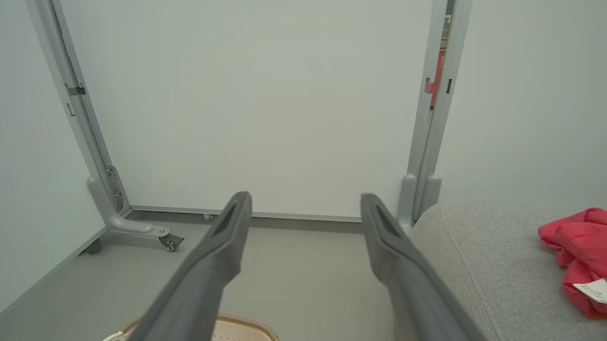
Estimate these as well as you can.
range to point [100, 215]	81.2 cm
distance camera to point [25, 138]	59.4 cm
est. distance point [100, 215] to point [203, 191]	31.6 cm
range to point [292, 334]	59.9 cm
nearest pick (point [444, 197], point [175, 233])	point [444, 197]
